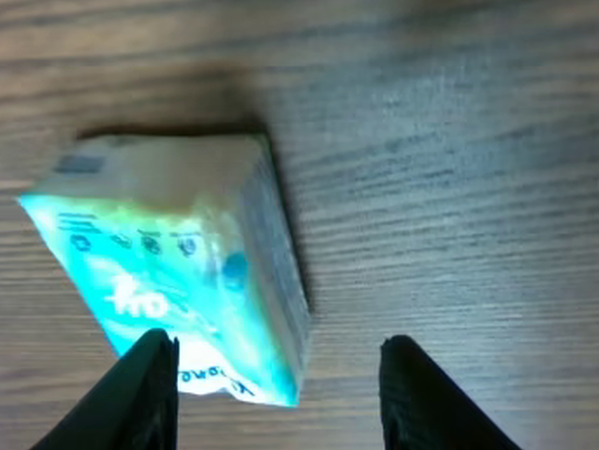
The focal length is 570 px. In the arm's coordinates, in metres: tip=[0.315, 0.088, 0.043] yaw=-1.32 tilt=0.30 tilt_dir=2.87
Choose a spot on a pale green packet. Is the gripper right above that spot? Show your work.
Pale green packet: at (154, 210)
Where the gripper would land: (327, 171)
Offset right in the picture ≈ -0.031 m
Offset up in the picture ≈ 0.008 m, ignoring height (the point only appears below the landing spot because of the viewpoint)
Picture right, in the arm's axes = (cos(yaw), sin(yaw)) = (cos(-1.32), sin(-1.32)) = (0.248, -0.969)
Picture up, in the arm's axes = (-sin(yaw), cos(yaw)) = (0.969, 0.248)
Move = offset right × picture right + offset up × picture up = -0.031 × (0.248, -0.969) + 0.008 × (0.969, 0.248) = (0.000, 0.032) m
Target = tip + move = (0.315, 0.088) + (0.000, 0.032) = (0.315, 0.120) m
Distance to move = √(0.000² + 0.032²) = 0.032 m
Lined up (within 0.02 m)? 0.032 ≥ 0.02, so no
